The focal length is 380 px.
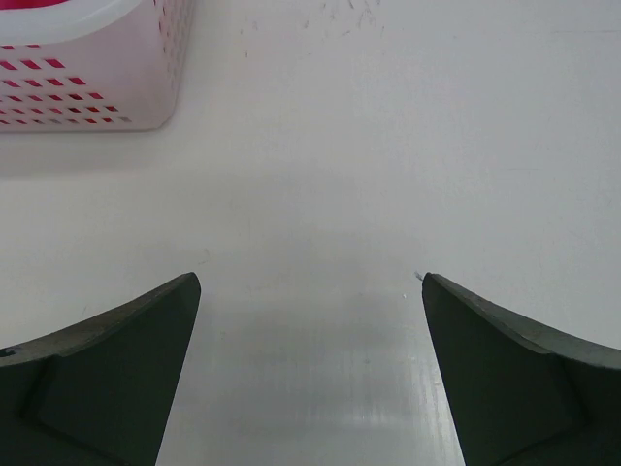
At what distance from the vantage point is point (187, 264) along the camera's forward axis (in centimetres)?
20.4

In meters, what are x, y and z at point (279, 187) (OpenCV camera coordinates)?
(-0.019, -0.029, 0.219)

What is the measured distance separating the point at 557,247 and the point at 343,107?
146 mm

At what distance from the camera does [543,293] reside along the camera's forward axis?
19.2cm

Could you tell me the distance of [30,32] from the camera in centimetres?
12.6

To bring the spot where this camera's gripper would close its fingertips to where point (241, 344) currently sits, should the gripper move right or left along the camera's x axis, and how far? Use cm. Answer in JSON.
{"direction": "left", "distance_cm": 3.4}

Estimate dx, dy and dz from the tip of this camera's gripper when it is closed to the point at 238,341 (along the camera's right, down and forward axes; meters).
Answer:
(-0.035, 0.033, 0.039)

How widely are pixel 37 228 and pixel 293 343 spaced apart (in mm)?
161

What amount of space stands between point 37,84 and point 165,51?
62 millimetres

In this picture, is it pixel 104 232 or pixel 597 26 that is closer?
pixel 104 232

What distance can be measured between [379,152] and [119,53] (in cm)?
14.2

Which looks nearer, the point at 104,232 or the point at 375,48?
the point at 104,232

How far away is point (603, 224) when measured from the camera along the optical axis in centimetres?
20.5

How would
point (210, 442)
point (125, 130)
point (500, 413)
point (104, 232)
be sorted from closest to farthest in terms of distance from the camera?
point (500, 413) < point (210, 442) < point (104, 232) < point (125, 130)

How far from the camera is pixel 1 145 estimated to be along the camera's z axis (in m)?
0.237

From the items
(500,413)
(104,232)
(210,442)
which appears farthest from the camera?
(104,232)

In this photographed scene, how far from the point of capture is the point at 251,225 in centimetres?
21.1

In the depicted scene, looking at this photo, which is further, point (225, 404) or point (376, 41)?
point (376, 41)

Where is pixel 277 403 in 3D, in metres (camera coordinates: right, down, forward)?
(-0.017, 0.077, 0.177)

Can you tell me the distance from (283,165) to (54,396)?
0.573ft

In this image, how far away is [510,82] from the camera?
0.243m

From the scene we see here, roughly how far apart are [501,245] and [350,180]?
0.292 feet

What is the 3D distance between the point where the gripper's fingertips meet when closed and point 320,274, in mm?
51

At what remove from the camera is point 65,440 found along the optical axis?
0.235 feet

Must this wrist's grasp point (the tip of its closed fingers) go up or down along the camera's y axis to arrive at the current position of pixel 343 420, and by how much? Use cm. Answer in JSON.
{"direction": "down", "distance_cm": 6.6}

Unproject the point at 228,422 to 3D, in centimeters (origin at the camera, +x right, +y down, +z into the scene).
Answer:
(-3.9, 8.5, 17.5)

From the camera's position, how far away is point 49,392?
0.221 ft
